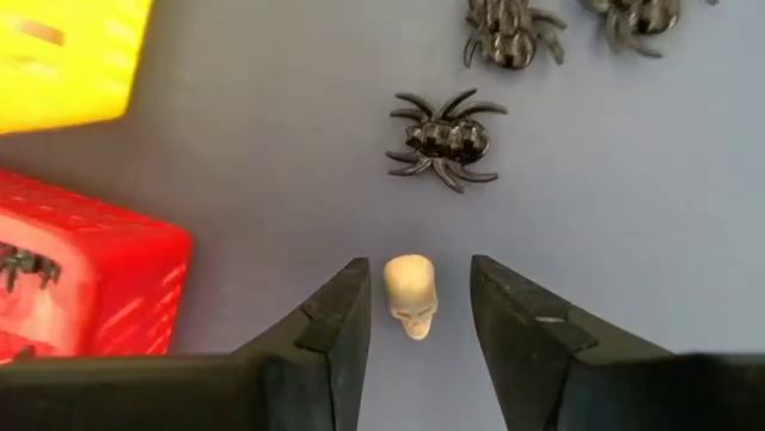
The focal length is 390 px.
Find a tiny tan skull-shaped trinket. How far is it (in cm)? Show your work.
Location: (410, 274)
Endpoints: (406, 255), (418, 339)
Size in the image = √((418 − 406)² + (339 − 255)²) = 85 px
True size ≈ 2.5 cm
Distance = focal length × true size ÷ size in the image = 390 × 2.5 ÷ 85 = 11.5 cm
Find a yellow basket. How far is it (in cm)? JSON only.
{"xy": [69, 40], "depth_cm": 8.3}
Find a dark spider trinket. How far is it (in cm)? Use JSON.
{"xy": [447, 138], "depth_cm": 10.9}
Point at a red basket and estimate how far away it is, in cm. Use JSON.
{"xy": [102, 313], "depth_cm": 6.9}
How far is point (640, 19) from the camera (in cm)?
10.1
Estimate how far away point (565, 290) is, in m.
0.113
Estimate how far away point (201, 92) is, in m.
0.115
